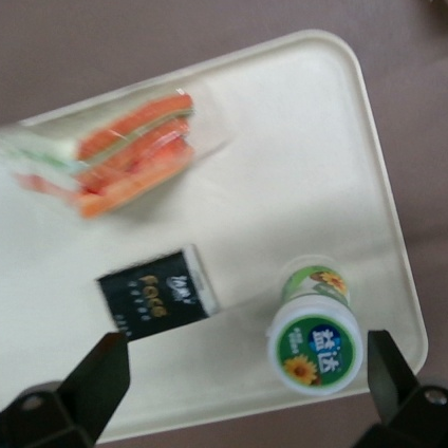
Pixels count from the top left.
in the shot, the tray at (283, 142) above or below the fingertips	above
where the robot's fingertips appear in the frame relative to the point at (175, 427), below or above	above
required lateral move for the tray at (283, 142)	right
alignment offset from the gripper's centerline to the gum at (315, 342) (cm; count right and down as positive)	(+3.1, +3.9)
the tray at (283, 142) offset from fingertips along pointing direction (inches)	6.1
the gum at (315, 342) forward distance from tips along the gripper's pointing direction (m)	0.069
